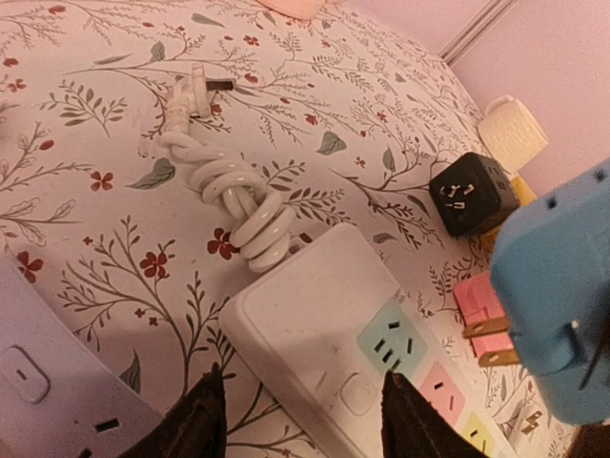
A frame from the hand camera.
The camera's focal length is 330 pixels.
(1) does the camera sit more than 64 cm from the surface at (x=391, y=152)
Solution: No
(2) How far off is the surface at (x=233, y=217) from whoever took this picture?
Solution: Around 15.0 cm.
(3) Estimate the distance that separates the surface at (x=178, y=211) and the surface at (x=77, y=368).
Solution: About 8.9 cm.
(4) Give me the range from the camera to the surface at (x=77, y=368).
Solution: Around 7.6 cm.
(5) How far does the surface at (x=294, y=83) lie from the point of view of this shot?
Solution: It's roughly 25.1 cm from the lens.
(6) Distance of the surface at (x=178, y=211) from the lens?
Solution: I'd say 14.9 cm.
(7) Is the separation between the surface at (x=440, y=163) and the camera under 15 cm?
Solution: No
(8) Estimate the camera's range to the surface at (x=162, y=358).
Solution: Looks like 11.5 cm.
